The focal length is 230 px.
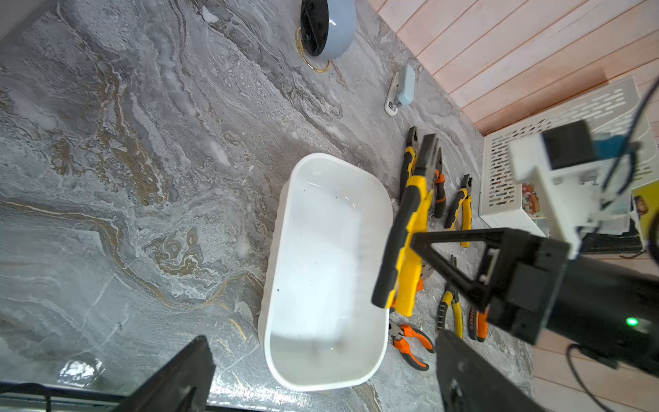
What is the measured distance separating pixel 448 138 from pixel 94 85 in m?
0.643

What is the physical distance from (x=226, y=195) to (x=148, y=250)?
0.094 metres

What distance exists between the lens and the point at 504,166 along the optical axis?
58.6 cm

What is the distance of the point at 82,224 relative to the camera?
0.694ft

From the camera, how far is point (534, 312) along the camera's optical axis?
0.470 ft

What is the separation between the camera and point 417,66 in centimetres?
55.5

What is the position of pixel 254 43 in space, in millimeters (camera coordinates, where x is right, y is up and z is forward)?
(-101, 228, 335)

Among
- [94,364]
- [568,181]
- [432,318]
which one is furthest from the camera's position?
[432,318]

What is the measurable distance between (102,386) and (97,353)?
0.027 meters

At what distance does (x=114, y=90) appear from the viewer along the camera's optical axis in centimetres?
24.1

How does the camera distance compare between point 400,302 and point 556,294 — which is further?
point 400,302

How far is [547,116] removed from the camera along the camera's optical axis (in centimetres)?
54.9

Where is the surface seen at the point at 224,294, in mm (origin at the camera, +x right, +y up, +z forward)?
(-112, -88, 261)

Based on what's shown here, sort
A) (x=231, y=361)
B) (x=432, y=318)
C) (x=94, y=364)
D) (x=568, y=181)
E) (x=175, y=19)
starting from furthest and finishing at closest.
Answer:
(x=432, y=318)
(x=175, y=19)
(x=231, y=361)
(x=94, y=364)
(x=568, y=181)

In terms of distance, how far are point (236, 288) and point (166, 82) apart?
0.782 ft

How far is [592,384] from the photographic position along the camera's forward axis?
54.8 centimetres

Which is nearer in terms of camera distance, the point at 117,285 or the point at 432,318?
the point at 117,285

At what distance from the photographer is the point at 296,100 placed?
0.356 m

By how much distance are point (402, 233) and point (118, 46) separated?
346 mm

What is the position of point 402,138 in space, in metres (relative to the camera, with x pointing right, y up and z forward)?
(0.164, 0.140, 0.479)

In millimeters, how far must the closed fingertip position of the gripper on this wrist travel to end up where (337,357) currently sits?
242

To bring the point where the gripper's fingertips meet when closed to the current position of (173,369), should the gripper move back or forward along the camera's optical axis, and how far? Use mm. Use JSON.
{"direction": "back", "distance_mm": 23}

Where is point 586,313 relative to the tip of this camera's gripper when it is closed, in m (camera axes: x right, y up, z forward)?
(0.159, -0.007, 0.044)

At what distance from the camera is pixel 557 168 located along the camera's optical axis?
147 millimetres

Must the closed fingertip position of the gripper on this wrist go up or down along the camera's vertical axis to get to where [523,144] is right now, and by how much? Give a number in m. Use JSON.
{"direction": "up", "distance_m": 0.094}

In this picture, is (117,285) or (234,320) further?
(234,320)

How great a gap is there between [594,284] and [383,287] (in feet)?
0.424
